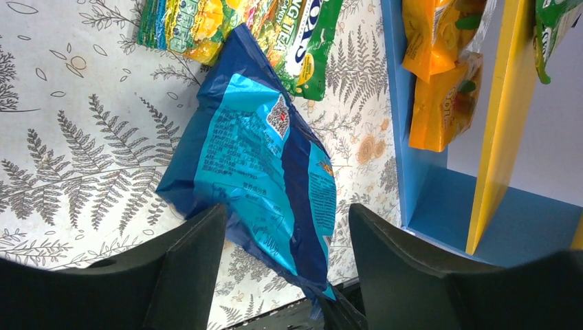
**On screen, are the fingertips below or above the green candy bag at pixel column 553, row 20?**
below

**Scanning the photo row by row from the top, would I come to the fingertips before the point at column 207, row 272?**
yes

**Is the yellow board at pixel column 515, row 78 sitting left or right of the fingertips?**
right

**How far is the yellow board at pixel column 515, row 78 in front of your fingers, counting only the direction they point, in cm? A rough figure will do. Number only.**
23

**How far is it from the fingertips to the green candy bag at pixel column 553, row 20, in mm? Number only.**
354

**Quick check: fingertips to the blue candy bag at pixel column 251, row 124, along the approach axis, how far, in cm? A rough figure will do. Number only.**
7

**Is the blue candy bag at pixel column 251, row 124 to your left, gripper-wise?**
yes

